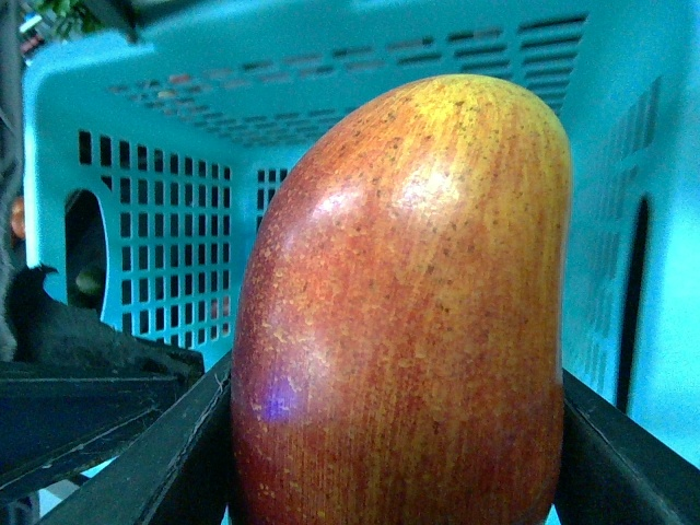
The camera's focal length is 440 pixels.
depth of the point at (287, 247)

Along the camera's viewing axis, the point at (287, 247) is 7cm out.

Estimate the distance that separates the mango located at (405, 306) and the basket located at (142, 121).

In the real scene, the mango located at (405, 306) and the basket located at (142, 121) are separated by 35cm, point to point.

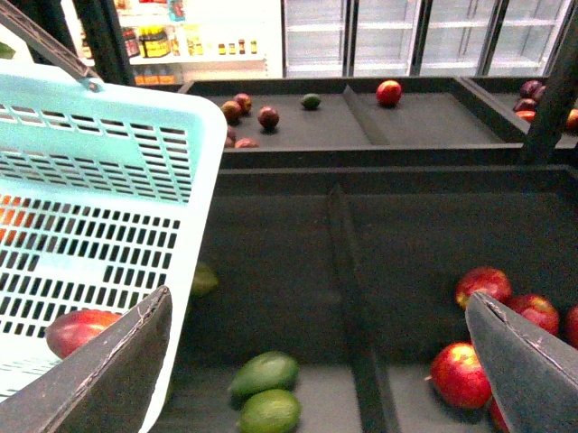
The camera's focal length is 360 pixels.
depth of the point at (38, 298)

Along the camera's viewing axis, the point at (38, 298) is 44cm out.

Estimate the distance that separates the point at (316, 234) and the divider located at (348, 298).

In the real scene, the point at (316, 234) and the divider located at (348, 298) are separated by 18cm, point to point.

